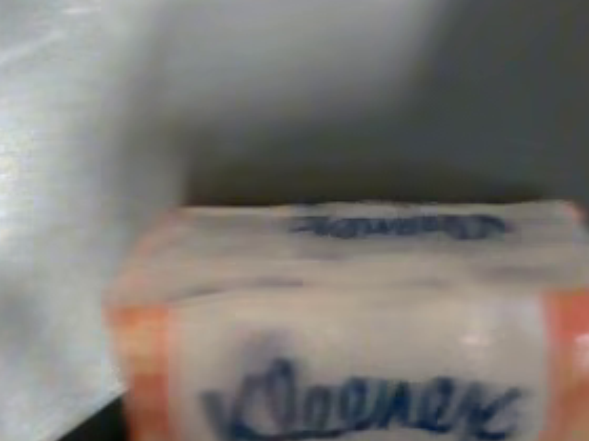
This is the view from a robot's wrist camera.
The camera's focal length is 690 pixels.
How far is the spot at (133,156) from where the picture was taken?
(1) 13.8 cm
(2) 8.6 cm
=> (2)
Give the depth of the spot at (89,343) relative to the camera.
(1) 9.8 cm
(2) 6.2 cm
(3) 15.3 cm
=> (1)
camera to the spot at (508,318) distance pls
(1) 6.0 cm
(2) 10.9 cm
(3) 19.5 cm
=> (1)
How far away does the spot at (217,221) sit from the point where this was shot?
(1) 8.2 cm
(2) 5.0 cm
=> (1)
